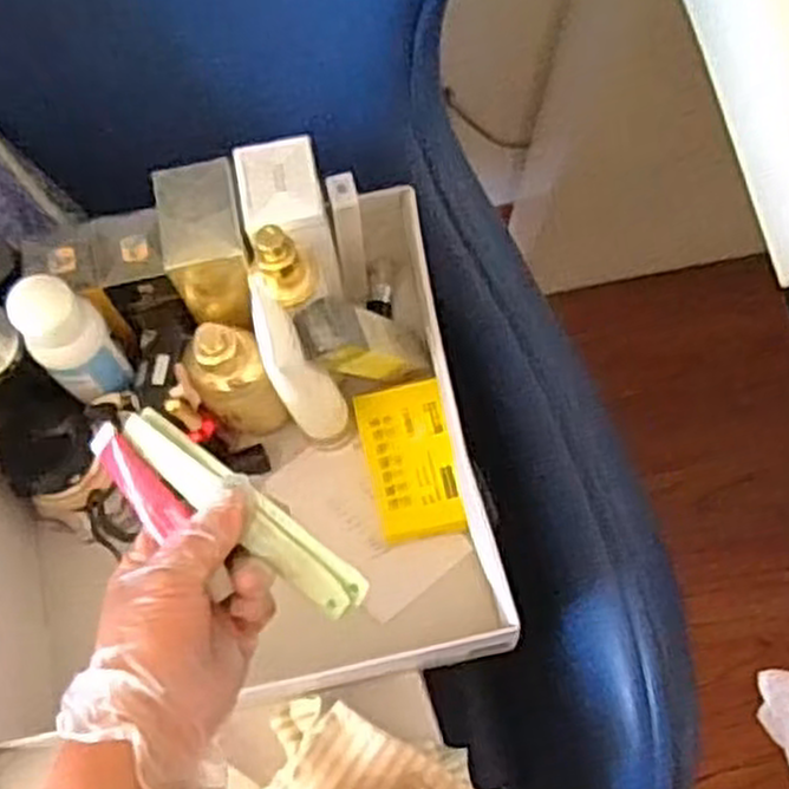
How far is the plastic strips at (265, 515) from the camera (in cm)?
42.6
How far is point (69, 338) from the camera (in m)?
0.525
